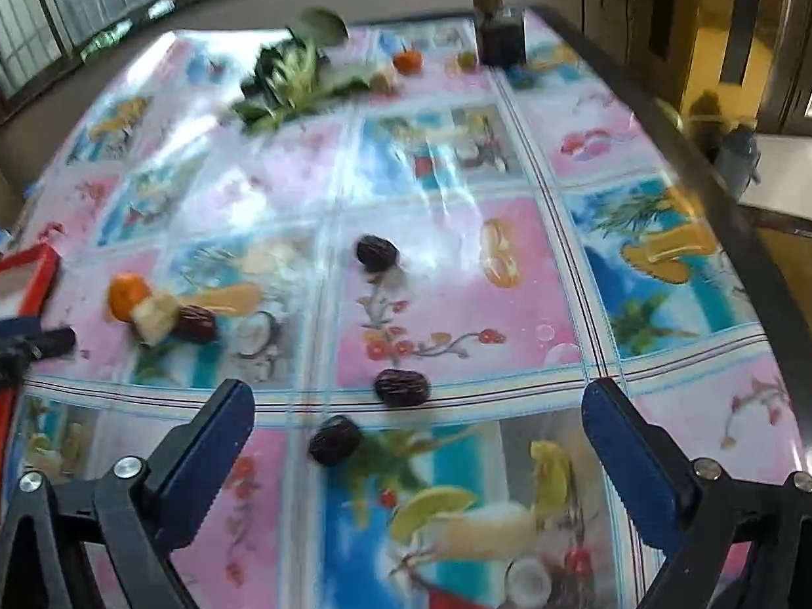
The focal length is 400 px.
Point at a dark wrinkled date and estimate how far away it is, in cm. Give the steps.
Pixel: (397, 387)
Edge pixels: (374, 388), (429, 388)
Span in pixels = 429 − 374 = 55 px
Physical span ≈ 2.6 cm
Depth = focal length × physical span ÷ span in pixels = 400 × 2.6 ÷ 55 = 18.9 cm
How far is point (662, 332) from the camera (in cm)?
18.6
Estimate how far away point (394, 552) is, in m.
0.143
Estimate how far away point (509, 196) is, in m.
0.270
